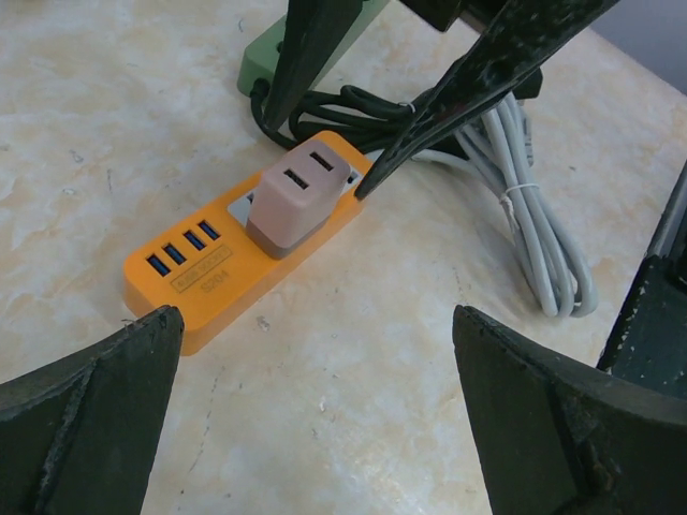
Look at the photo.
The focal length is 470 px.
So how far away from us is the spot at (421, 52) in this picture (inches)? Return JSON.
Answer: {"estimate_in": 17.2}
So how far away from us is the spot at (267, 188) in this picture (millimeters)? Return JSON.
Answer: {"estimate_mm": 197}
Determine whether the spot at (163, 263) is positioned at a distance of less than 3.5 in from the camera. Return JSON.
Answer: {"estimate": false}
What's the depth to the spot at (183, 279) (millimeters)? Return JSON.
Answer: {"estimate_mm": 208}
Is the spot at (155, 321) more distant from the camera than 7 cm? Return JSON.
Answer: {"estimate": true}
